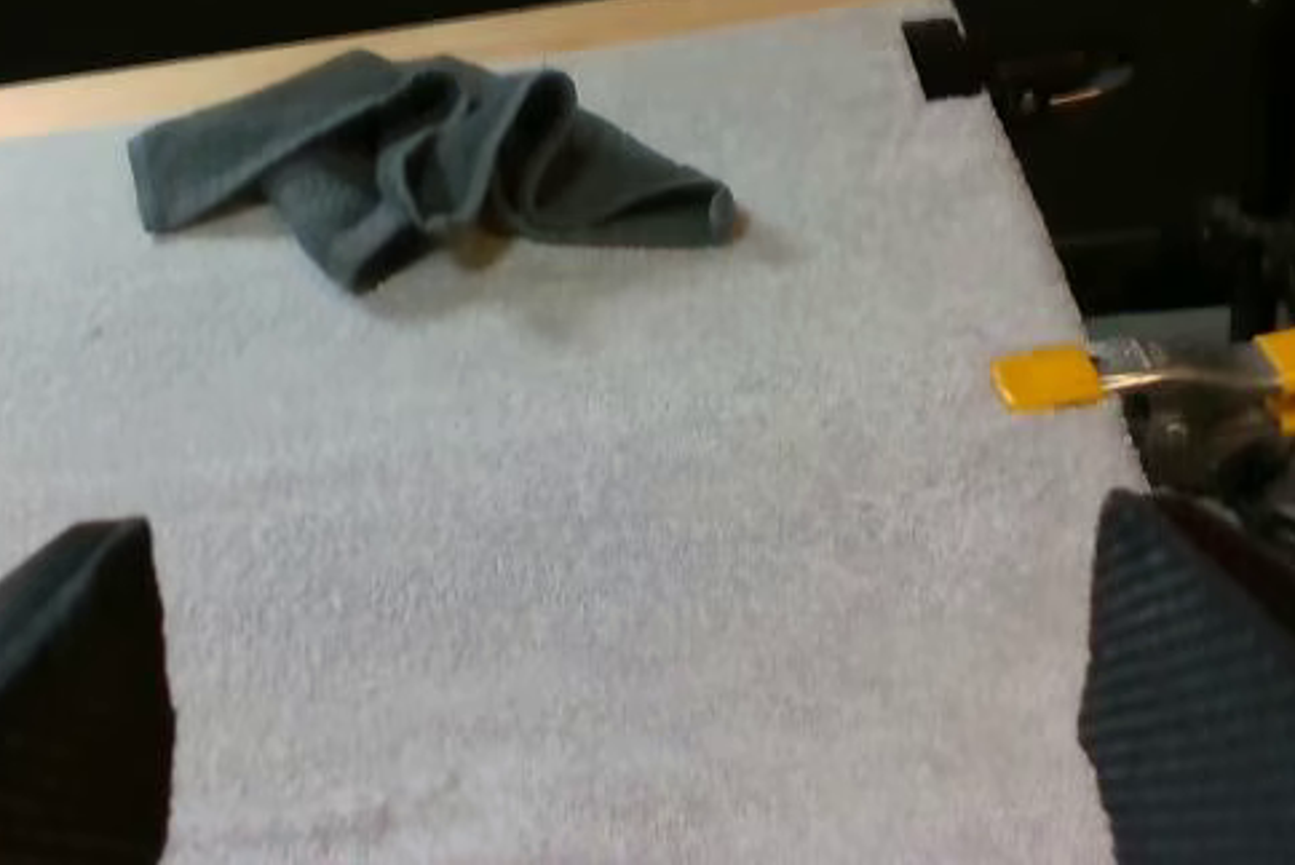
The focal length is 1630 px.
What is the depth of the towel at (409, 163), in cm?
75.5
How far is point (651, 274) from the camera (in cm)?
67.7
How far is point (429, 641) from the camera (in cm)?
54.7
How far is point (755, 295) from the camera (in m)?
0.656
